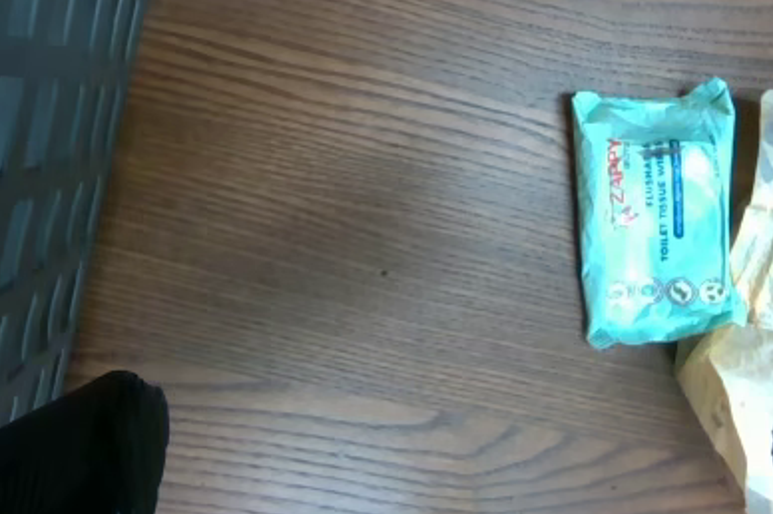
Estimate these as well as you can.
Prompt: Teleop here, how wide is the teal packet so I can set the jaws in inches? A rough figure will do. Answer in a sentence.
Response: Measured across, the teal packet comes to 3 inches.

Prompt: Estimate the physical length of the teal packet from the picture. Report lengths in inches. A rough figure will do. Answer in a sentence.
Response: In real life, the teal packet is about 5 inches long.

